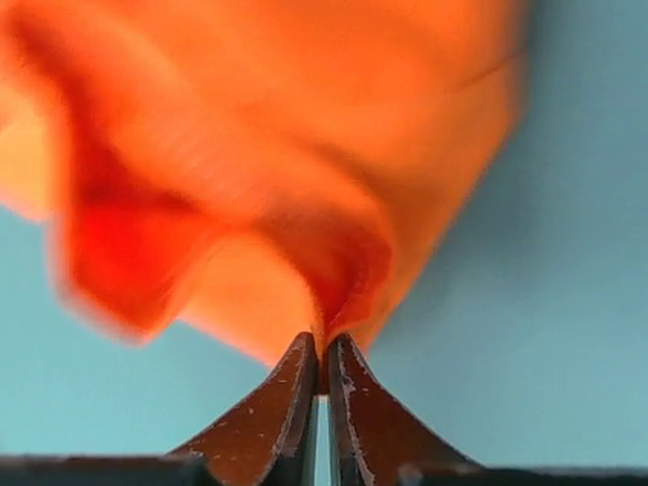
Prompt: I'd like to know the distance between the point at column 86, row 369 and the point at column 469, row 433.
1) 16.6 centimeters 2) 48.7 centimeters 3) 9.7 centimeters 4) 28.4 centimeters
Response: 1)

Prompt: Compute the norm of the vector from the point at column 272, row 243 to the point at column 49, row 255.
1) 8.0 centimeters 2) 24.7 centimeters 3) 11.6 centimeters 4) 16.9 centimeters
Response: 3)

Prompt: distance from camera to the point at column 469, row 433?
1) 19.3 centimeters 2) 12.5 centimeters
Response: 1)

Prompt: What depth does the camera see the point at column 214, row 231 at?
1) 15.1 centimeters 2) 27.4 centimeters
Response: 1)

